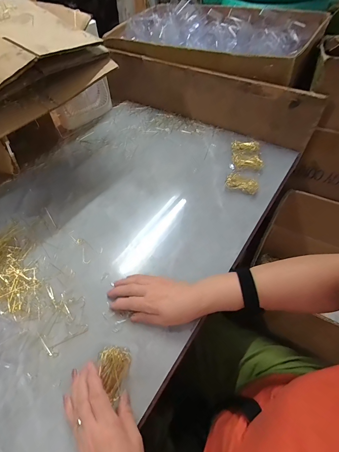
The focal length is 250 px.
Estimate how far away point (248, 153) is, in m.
0.627
